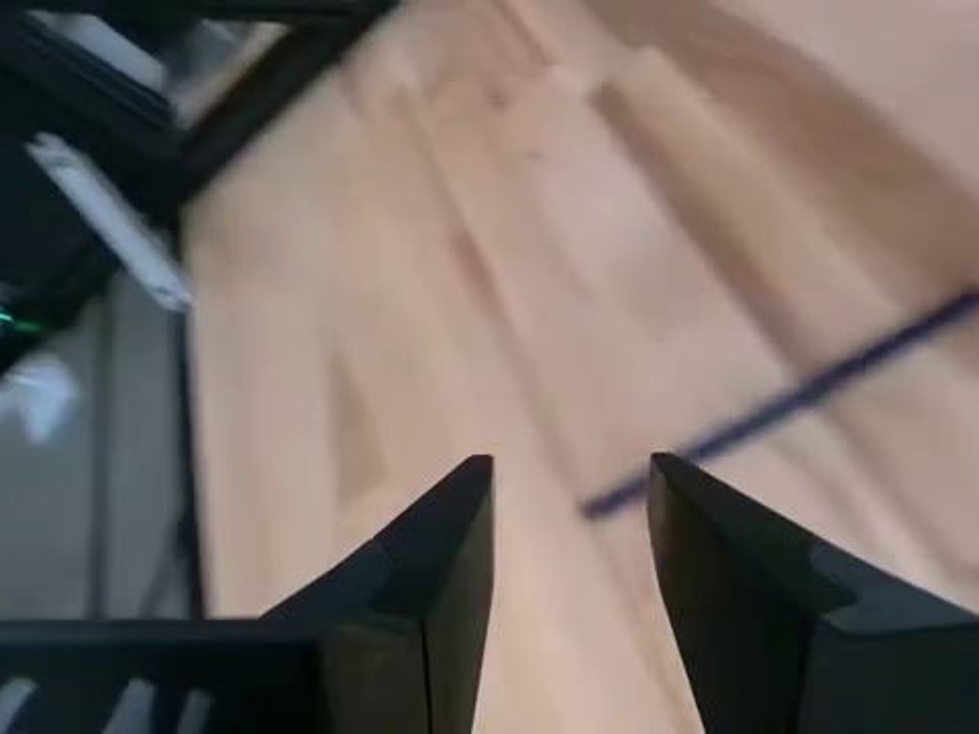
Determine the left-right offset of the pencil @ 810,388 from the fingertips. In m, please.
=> 0.095 m to the right
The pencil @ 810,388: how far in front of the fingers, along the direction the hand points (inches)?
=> 4.9 in
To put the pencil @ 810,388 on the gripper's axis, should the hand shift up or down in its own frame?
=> down
